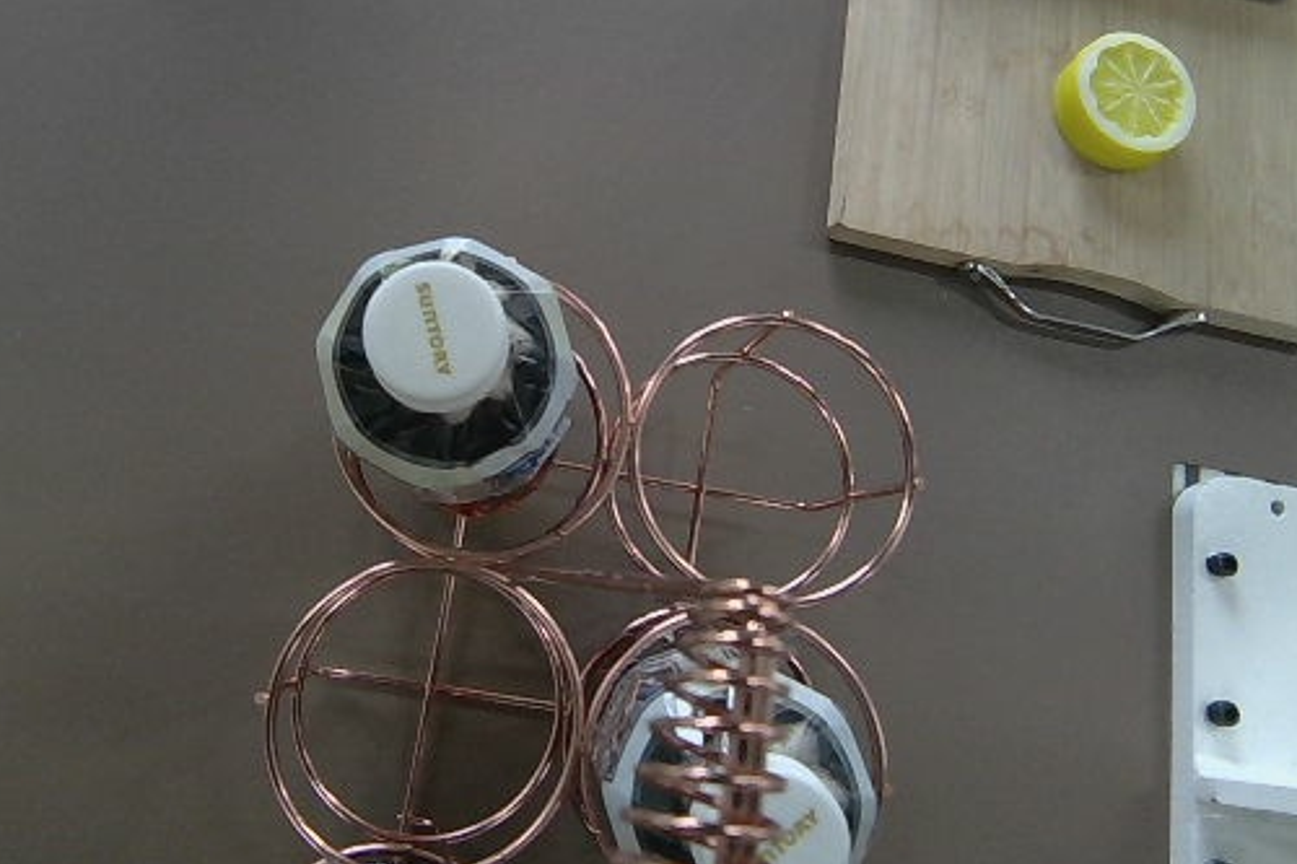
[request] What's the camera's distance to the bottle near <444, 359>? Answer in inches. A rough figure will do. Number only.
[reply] 12
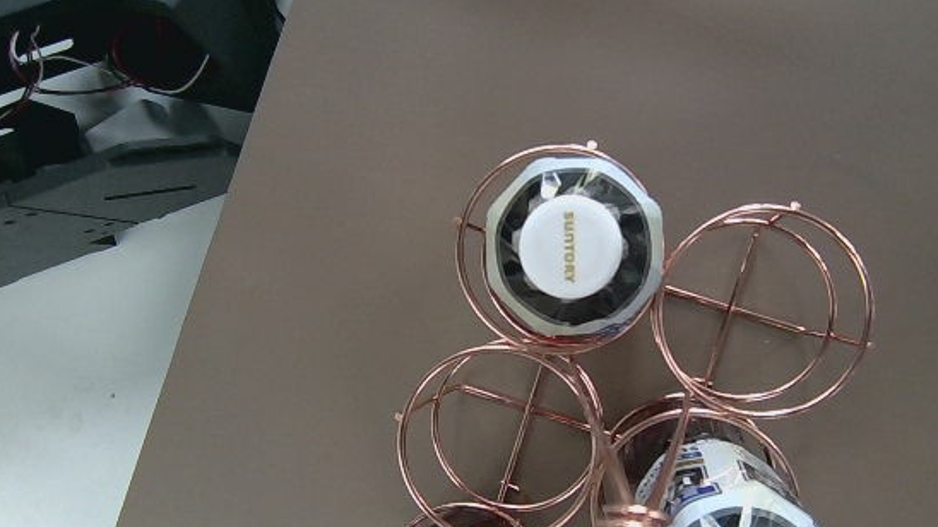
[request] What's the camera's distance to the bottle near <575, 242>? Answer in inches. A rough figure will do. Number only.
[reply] 10
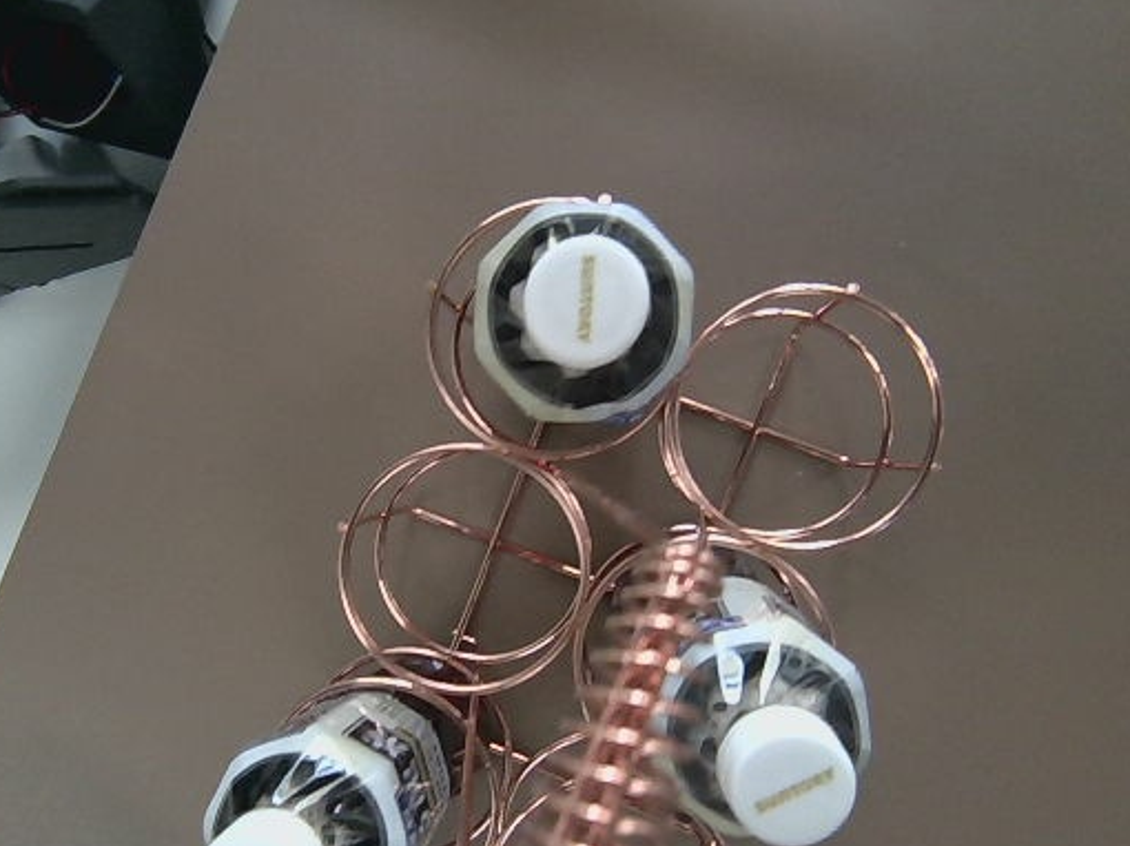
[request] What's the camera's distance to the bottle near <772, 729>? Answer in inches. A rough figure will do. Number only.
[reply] 11
